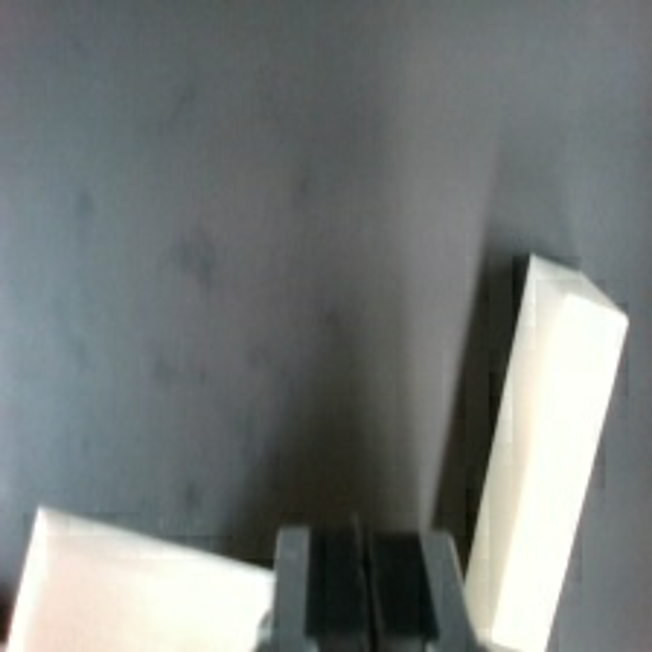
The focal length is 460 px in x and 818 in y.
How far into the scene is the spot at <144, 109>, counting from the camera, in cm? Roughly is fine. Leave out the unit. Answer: 17
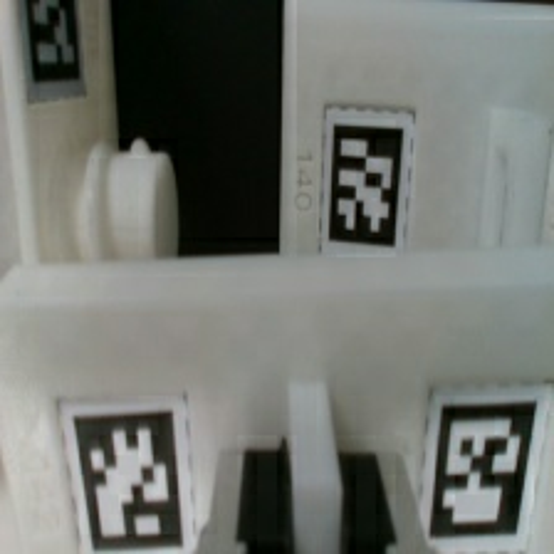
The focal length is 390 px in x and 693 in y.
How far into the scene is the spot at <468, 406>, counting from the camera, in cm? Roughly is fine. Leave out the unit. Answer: 8
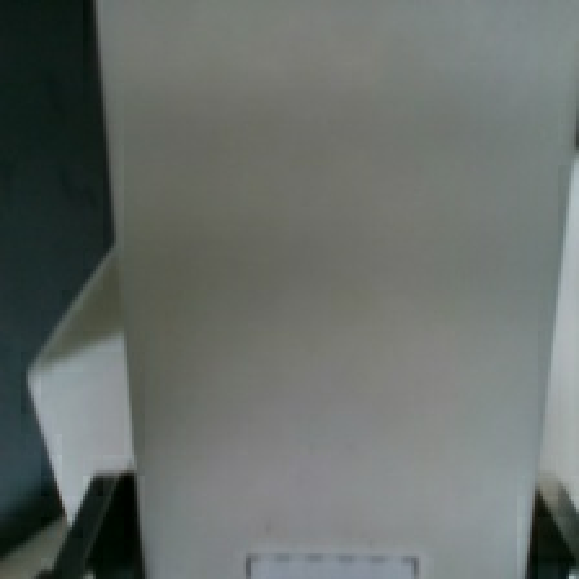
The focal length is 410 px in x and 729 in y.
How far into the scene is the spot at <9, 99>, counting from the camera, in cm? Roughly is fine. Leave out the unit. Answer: 21
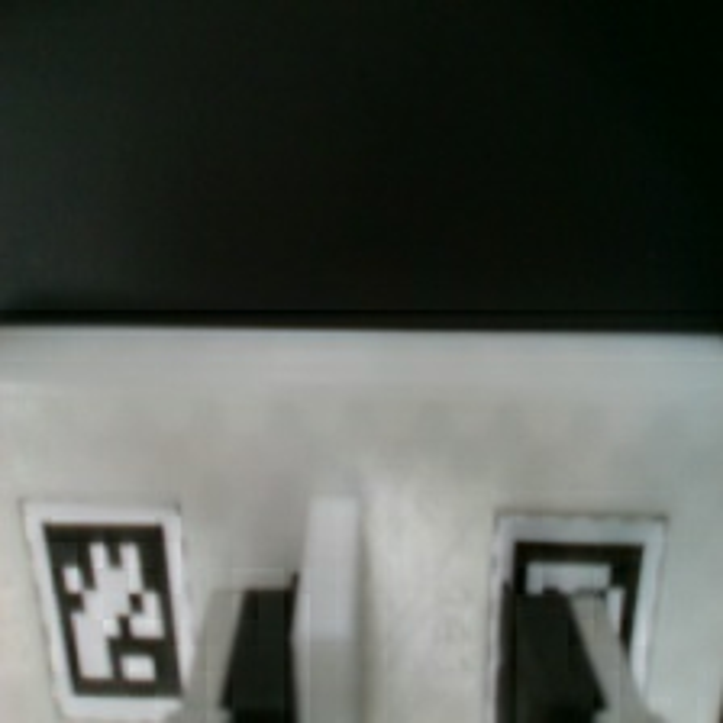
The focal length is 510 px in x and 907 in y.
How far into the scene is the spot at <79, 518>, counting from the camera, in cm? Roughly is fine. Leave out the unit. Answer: 8
